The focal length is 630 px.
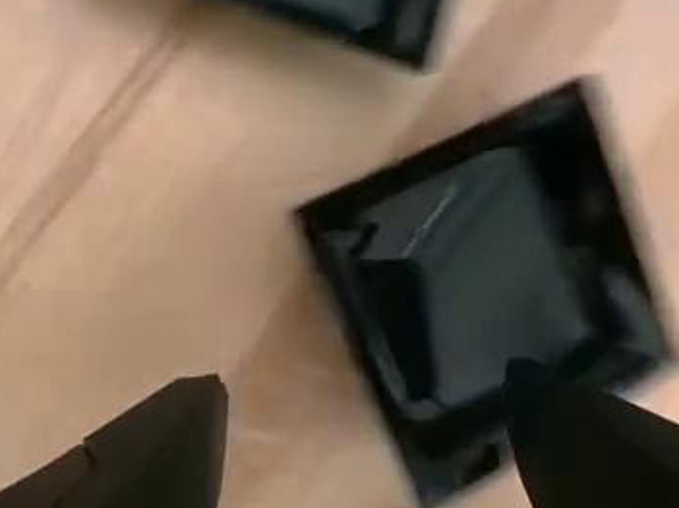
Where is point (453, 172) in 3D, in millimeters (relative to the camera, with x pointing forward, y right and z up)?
(125, 22, 16)

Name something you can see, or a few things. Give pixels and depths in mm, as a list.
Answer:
- square plate (492, 286): 128 mm

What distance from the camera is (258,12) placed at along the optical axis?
4.32 inches

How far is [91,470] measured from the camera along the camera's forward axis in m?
0.066

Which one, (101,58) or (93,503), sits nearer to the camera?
(93,503)

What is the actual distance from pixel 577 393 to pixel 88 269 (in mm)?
84

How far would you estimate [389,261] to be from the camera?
122 millimetres

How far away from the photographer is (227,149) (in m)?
0.117

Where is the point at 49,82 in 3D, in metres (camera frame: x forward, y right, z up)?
(0.107, -0.051, 0.030)

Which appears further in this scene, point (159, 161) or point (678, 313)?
point (678, 313)

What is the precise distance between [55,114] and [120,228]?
0.075ft

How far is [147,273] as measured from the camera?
0.115m

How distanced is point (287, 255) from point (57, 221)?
0.043m

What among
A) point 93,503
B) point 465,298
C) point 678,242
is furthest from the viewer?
point 678,242

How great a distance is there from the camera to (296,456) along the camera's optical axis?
0.126 meters

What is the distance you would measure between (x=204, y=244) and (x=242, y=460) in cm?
4.4

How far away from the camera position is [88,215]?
0.111 meters

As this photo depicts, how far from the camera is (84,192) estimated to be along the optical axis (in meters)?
0.110
